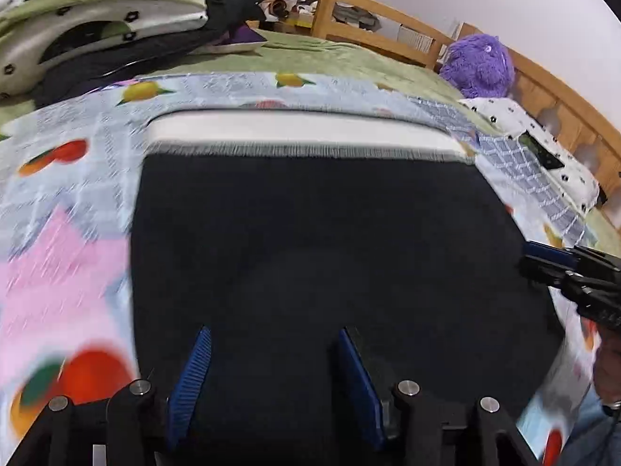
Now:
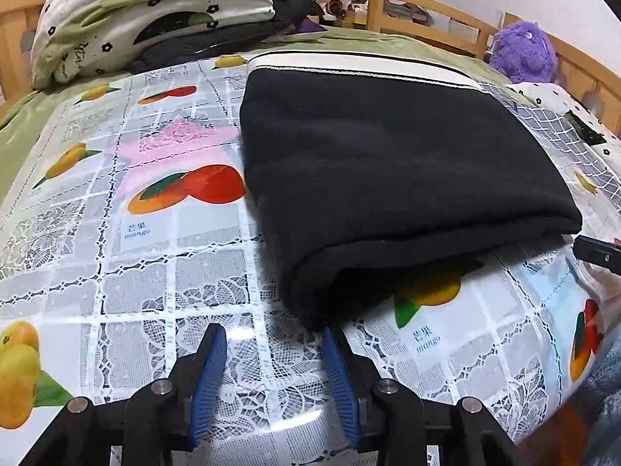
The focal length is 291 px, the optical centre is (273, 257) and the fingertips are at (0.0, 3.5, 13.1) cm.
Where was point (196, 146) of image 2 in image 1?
[72, 294]
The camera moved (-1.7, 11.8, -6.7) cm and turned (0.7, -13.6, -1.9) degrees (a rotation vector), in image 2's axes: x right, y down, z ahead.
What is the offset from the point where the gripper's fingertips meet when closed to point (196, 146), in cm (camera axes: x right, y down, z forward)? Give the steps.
In image 1: (72, 294)
Lens distortion: too large to triangulate
Depth by eye ≈ 23.8 cm
Right of the camera ≈ -6.9 cm
Down from the camera ≈ -9.8 cm
Offset = (right, down, depth) - fingertips = (-6.9, -9.8, 23.8) - (0.0, 3.5, 13.1) = (-6.9, -13.3, 10.7) cm
Would closing now pinch that exact spot? no
